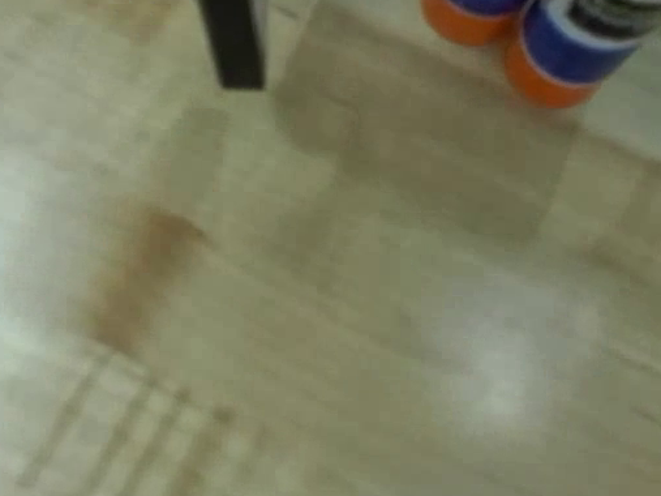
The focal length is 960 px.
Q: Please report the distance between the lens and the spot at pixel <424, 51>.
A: 7.4 inches
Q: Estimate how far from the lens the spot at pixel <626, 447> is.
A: 7.0 inches
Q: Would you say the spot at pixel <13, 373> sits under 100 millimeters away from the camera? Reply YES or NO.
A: NO
